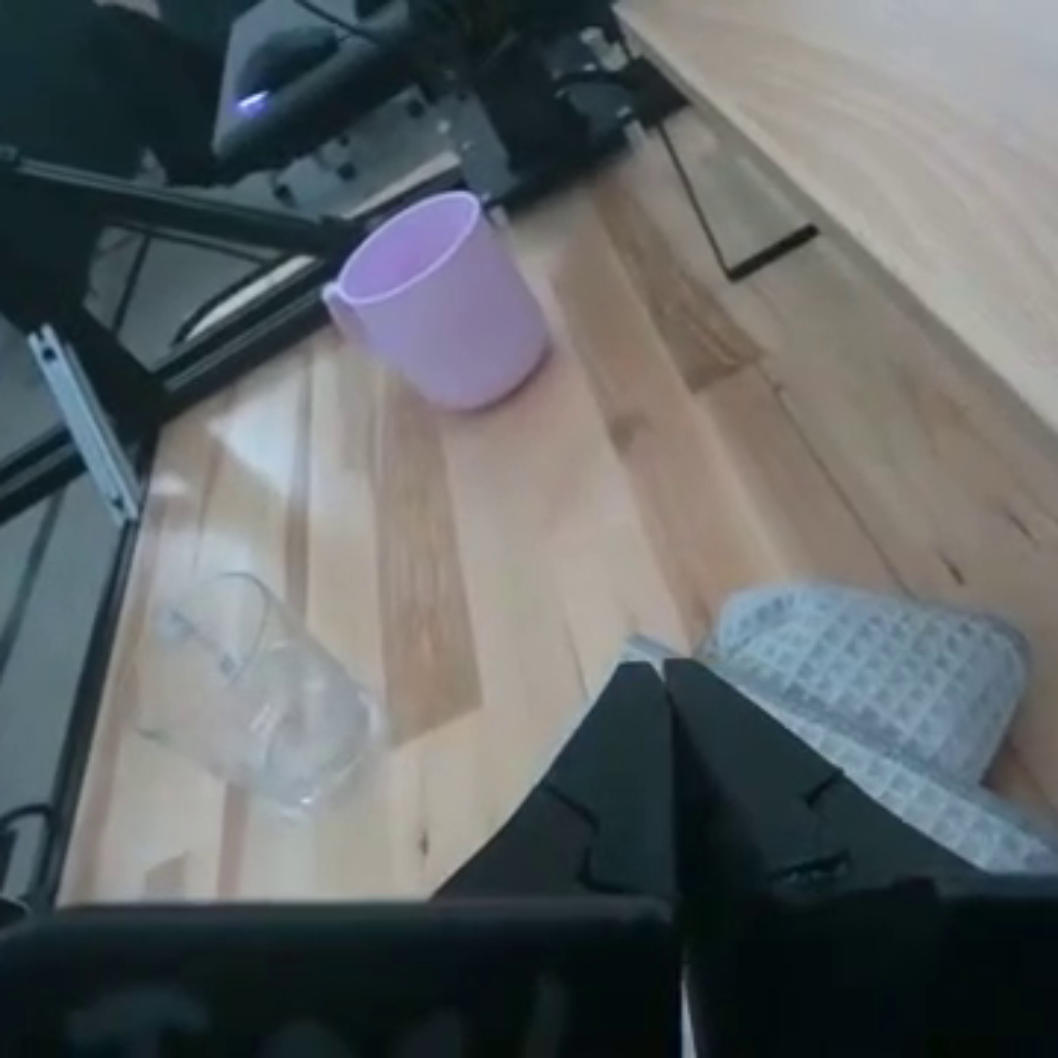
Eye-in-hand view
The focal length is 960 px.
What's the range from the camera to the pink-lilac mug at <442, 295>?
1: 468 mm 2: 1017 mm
1
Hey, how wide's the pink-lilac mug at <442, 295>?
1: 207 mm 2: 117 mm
2
